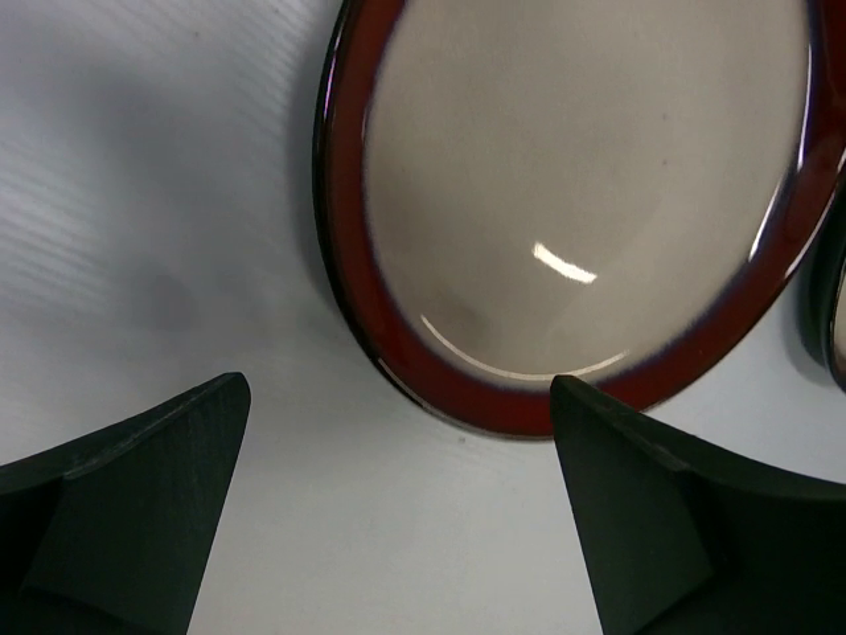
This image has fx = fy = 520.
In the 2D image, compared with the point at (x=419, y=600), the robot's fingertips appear higher.
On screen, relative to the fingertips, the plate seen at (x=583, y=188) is higher.
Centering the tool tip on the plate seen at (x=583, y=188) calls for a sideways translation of 6.5 cm to the right.
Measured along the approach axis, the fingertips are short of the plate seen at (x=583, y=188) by 7.4 cm.
